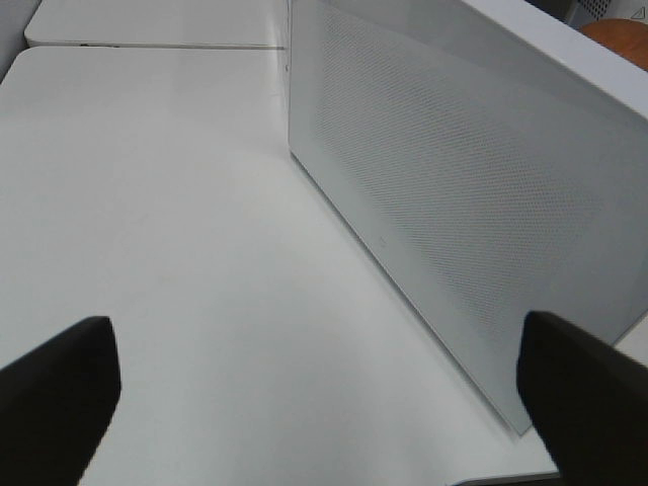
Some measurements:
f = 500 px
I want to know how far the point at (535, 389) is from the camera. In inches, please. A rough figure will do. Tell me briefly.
Roughly 5 in from the viewpoint.
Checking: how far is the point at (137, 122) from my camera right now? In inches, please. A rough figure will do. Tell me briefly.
Close to 23 in.
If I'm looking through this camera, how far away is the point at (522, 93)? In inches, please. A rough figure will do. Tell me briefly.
Close to 10 in.
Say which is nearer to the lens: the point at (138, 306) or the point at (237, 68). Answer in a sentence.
The point at (138, 306) is closer to the camera.
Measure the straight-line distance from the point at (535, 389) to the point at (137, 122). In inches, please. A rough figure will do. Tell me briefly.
Looks like 22 in.
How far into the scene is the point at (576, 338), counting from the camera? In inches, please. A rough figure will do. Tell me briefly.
Approximately 4 in.
